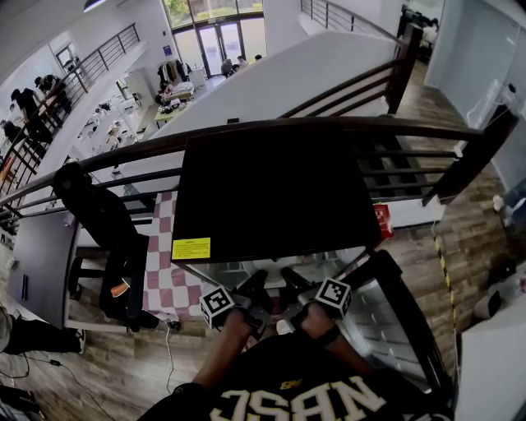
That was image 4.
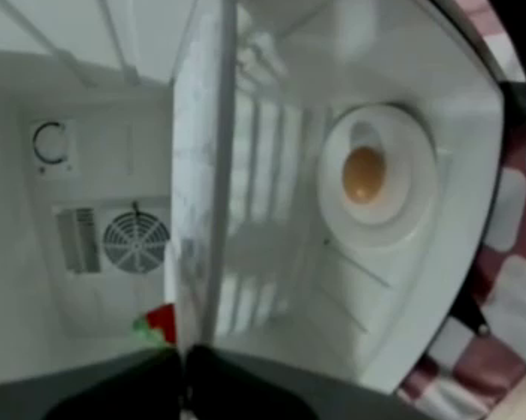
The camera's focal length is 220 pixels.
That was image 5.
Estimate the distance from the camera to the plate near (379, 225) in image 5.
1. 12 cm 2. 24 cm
2. 24 cm
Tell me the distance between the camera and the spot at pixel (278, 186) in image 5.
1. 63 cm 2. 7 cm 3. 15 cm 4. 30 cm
4. 30 cm
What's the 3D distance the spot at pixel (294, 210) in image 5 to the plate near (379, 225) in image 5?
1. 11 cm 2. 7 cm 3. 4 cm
1. 11 cm
